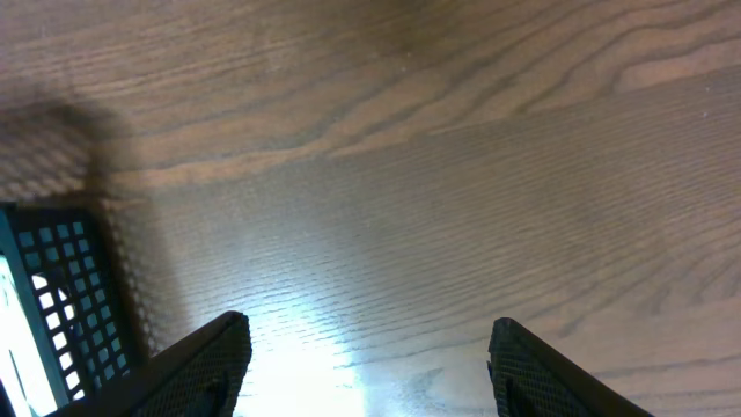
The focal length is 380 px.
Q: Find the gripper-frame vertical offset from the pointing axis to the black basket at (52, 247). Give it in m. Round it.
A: 0.04 m down
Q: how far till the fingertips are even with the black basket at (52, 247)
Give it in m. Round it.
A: 0.12 m
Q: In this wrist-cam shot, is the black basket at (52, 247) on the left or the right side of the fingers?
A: Left
